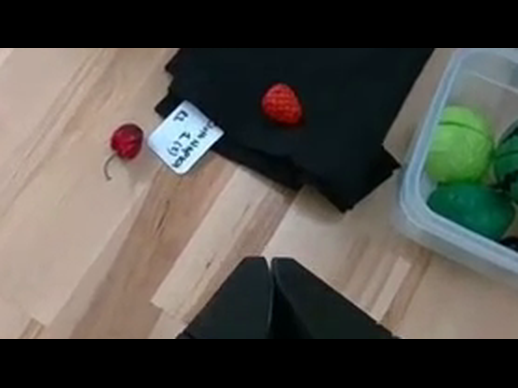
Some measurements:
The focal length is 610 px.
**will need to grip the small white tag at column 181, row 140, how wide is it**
4.3 cm

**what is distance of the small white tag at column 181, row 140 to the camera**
41.1 cm

